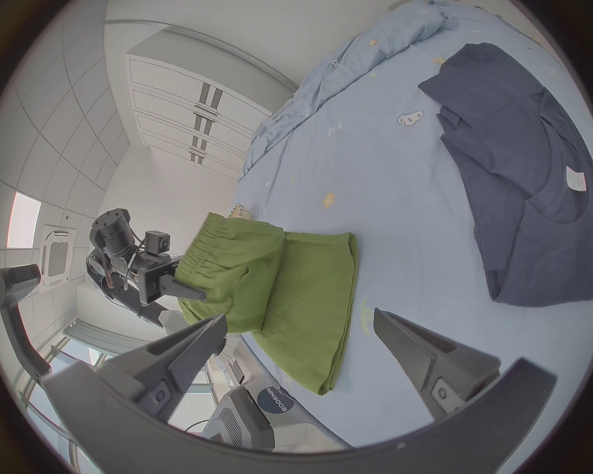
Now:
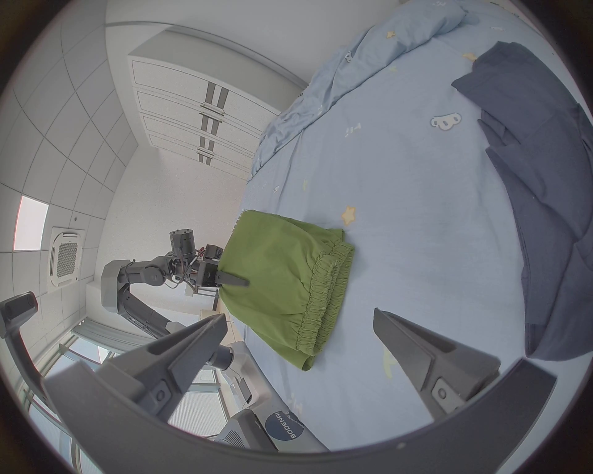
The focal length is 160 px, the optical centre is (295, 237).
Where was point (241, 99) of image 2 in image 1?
[234, 100]
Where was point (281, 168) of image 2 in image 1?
[272, 166]
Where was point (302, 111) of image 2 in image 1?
[291, 113]
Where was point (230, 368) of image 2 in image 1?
[223, 352]
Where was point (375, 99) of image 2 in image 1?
[355, 102]
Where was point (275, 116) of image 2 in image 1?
[267, 117]
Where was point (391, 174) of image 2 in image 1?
[363, 165]
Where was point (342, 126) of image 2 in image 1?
[326, 126]
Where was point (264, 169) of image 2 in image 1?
[256, 167]
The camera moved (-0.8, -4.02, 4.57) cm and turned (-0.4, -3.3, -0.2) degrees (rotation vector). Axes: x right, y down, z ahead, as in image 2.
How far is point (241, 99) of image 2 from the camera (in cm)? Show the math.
Same point in image 1: (234, 100)
Lens distortion: too large to triangulate
Depth ~ 100.6 cm
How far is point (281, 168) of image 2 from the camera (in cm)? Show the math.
Same point in image 1: (272, 166)
Lens distortion: small
With the camera's turn undone = (272, 166) rotated by (0.4, 3.3, 0.2) degrees = (282, 165)
Shift in y = 165 - 168 = -3 px, too small to triangulate
Depth ~ 68.8 cm
